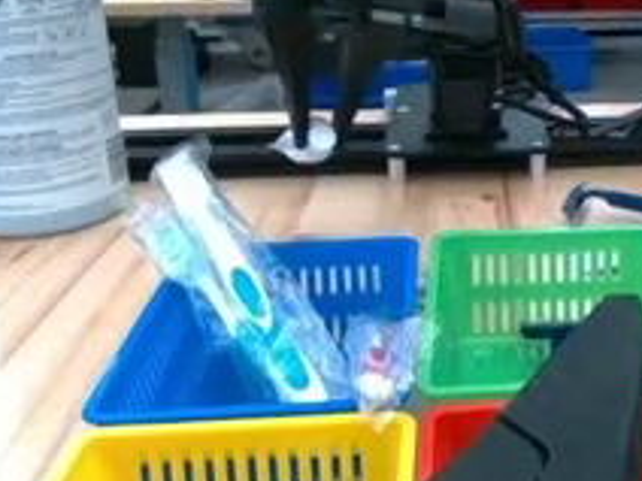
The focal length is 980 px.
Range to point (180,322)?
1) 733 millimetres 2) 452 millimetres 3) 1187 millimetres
2
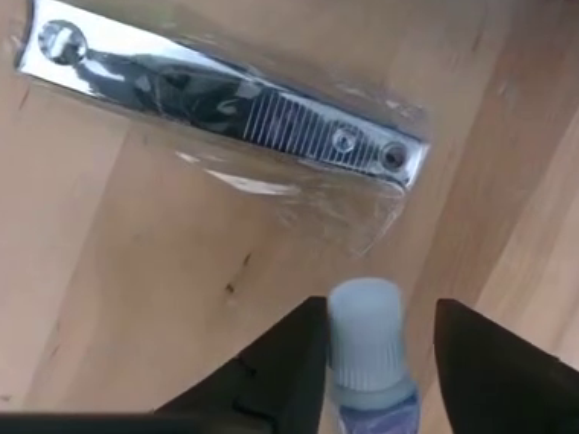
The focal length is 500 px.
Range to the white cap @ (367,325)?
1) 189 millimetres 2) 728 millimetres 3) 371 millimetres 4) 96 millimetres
4
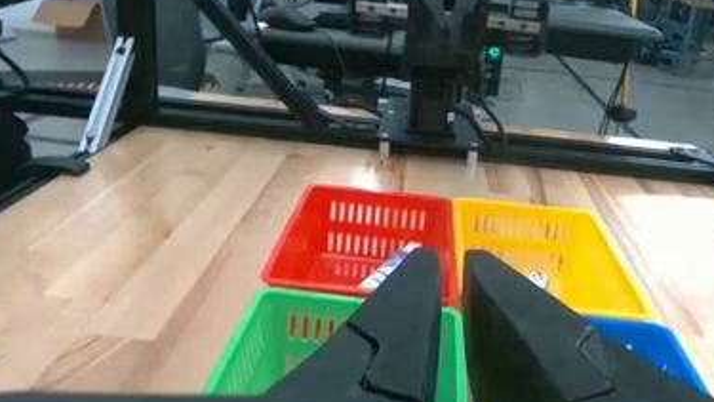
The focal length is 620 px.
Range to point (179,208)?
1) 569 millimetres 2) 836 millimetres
1
